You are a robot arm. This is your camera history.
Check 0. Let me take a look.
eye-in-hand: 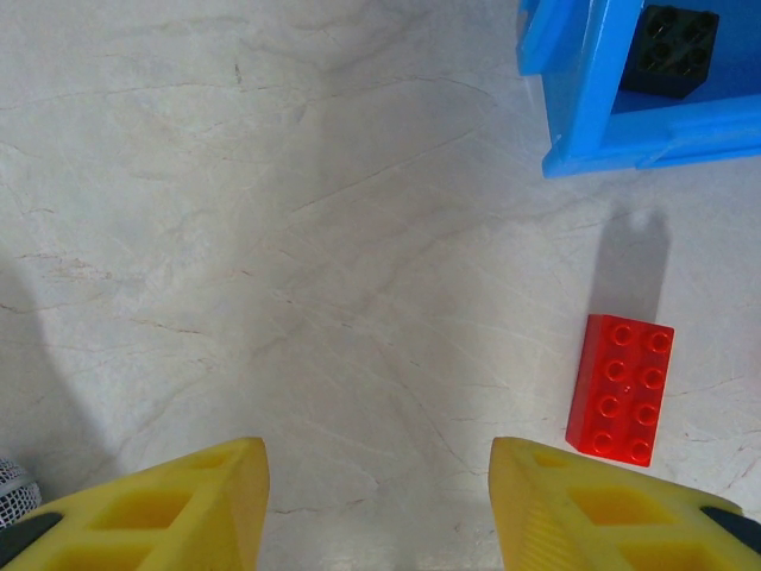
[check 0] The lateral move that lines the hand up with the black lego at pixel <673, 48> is 13.7 cm right.
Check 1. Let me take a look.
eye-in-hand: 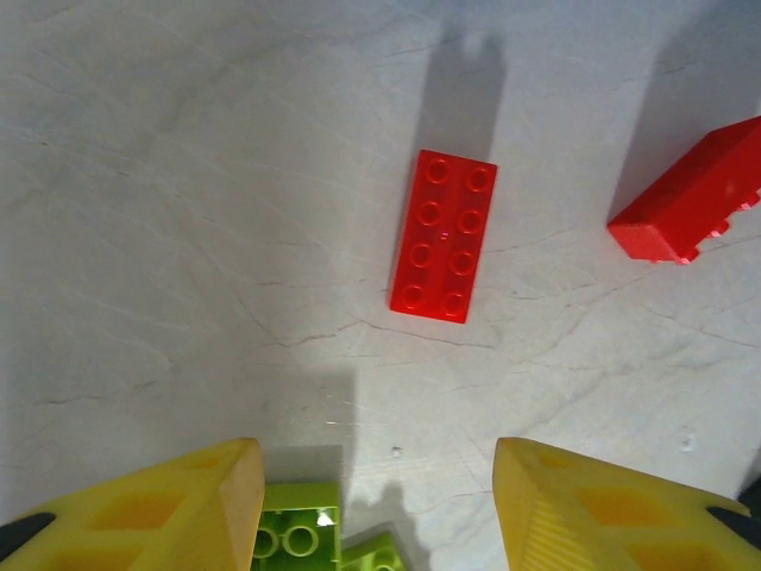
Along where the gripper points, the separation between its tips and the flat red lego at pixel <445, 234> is 10.1 cm.
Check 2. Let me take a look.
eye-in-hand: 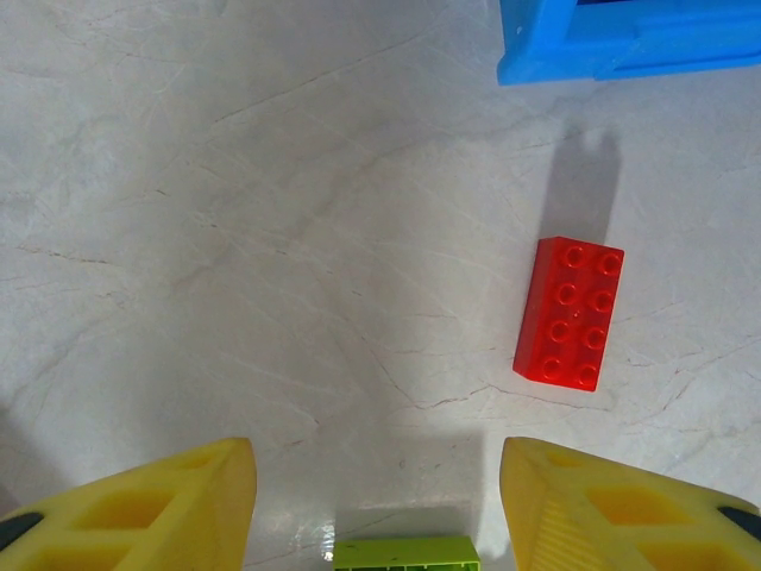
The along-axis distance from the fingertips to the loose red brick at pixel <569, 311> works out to 10.5 cm.
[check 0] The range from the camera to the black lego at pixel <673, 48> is 21.1 cm.
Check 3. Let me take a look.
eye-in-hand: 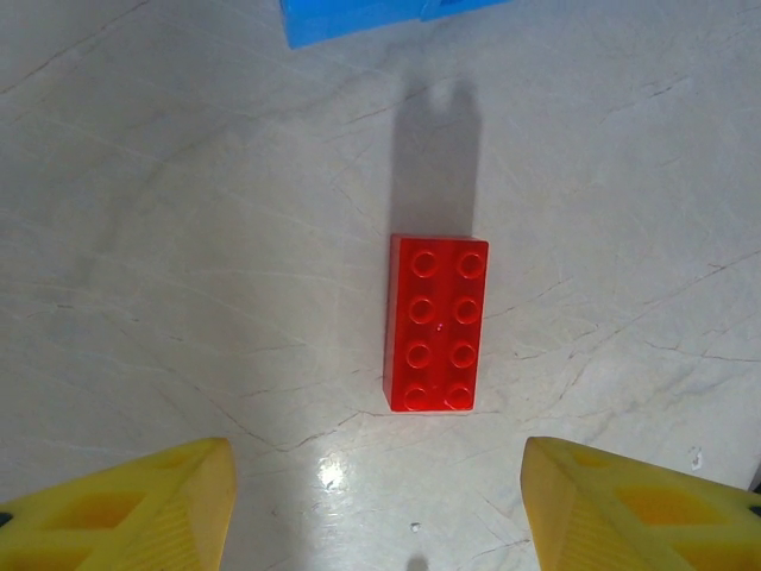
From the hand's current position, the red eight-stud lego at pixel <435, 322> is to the right.
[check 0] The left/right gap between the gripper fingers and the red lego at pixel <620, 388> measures 10.9 cm right.
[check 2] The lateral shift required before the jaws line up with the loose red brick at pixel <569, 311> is 8.3 cm right.
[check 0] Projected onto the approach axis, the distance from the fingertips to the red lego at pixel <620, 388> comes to 9.7 cm.
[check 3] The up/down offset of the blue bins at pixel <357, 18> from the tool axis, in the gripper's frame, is 8.3 cm up.
